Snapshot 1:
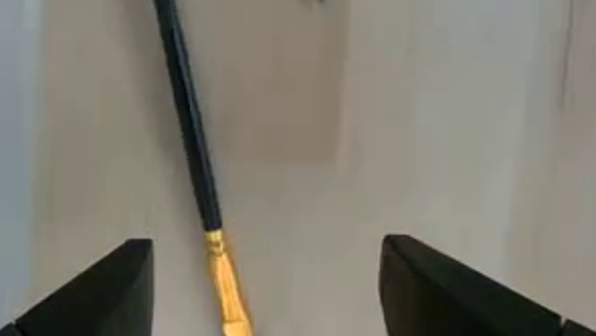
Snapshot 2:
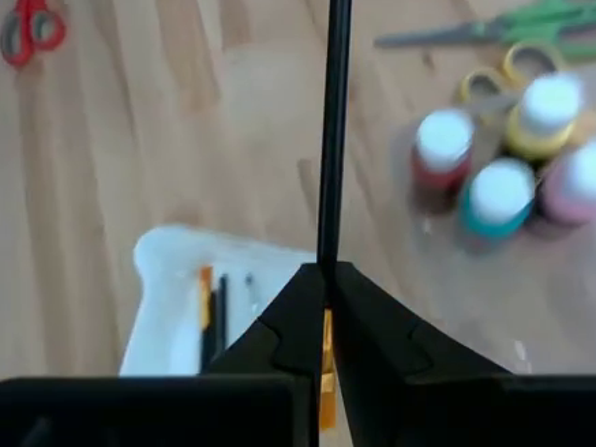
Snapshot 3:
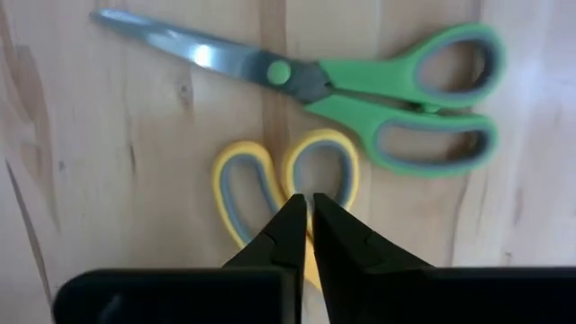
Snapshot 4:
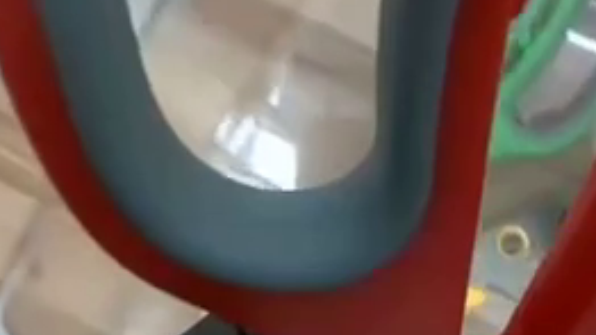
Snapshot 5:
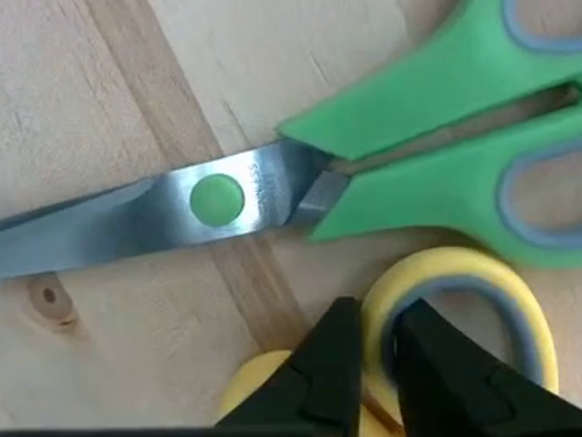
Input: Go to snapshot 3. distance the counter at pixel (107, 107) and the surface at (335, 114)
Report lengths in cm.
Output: 10.6 cm.
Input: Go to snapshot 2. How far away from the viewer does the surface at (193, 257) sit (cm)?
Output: 32.4 cm.
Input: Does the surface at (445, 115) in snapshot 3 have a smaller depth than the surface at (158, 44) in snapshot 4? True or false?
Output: True.
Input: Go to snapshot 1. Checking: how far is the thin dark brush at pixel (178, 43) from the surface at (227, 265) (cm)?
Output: 5.7 cm.
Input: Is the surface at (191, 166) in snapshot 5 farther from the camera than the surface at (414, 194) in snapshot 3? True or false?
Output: False.
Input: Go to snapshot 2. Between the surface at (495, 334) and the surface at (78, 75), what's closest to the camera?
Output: The surface at (495, 334).
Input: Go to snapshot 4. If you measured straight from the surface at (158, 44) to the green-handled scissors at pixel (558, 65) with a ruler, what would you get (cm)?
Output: 14.1 cm.
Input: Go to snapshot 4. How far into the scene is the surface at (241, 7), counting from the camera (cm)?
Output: 26.4 cm.
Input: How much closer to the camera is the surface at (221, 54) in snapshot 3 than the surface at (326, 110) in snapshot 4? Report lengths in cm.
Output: 13.2 cm.
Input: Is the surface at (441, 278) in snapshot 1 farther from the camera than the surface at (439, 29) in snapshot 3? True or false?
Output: False.
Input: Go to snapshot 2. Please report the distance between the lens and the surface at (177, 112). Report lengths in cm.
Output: 40.0 cm.
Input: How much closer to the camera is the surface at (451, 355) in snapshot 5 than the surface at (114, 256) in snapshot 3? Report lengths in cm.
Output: 7.9 cm.
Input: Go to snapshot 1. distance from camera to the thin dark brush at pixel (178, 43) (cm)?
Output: 15.4 cm.
